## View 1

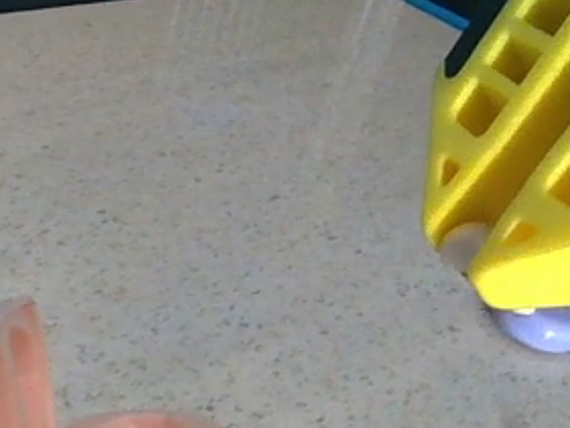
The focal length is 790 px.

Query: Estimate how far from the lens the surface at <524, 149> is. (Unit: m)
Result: 0.180m
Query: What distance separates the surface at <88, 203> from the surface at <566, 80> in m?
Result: 0.299m
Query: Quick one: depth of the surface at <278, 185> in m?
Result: 0.493m
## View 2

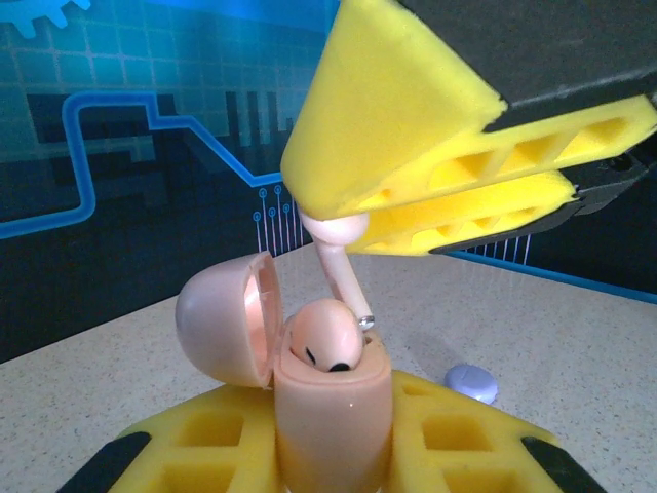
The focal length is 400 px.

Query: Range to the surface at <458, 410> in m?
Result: 0.067m
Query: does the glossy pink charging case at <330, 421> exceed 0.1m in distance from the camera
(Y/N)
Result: N
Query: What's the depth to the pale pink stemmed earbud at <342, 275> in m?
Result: 0.085m
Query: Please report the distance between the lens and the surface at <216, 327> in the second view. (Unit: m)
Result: 0.063m
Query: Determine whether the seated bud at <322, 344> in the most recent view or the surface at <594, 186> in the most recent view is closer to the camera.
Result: the seated bud at <322, 344> in the most recent view
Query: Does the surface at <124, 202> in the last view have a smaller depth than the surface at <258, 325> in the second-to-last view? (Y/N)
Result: N
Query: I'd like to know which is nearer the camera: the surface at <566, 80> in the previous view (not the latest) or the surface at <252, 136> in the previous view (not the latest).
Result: the surface at <566, 80> in the previous view (not the latest)
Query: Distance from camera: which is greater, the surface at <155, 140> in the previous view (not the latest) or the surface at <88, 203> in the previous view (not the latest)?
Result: the surface at <155, 140> in the previous view (not the latest)
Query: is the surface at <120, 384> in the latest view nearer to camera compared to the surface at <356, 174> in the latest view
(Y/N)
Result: N
